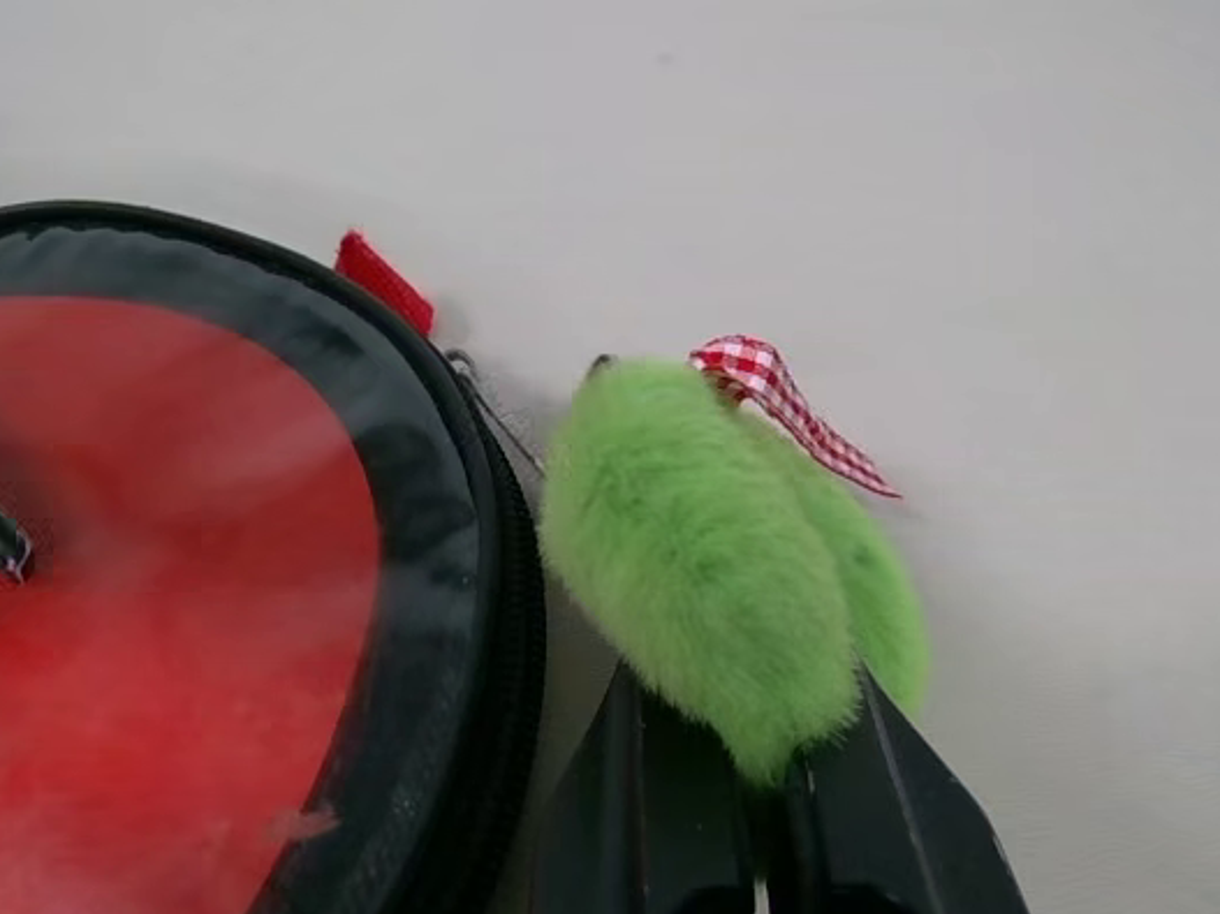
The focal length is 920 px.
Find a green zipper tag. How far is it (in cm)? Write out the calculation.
Pixel: (704, 558)
Opposite edges: (564, 415), (857, 681)
Span in pixels = √((857 − 564)² + (681 − 415)²) = 396 px
Real span ≈ 3.2 cm
Distance from the camera = focal length × real span ÷ span in pixels = 920 × 3.2 ÷ 396 = 7.4 cm
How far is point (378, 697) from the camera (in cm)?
10.5
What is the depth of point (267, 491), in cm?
12.4
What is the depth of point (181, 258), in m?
0.141
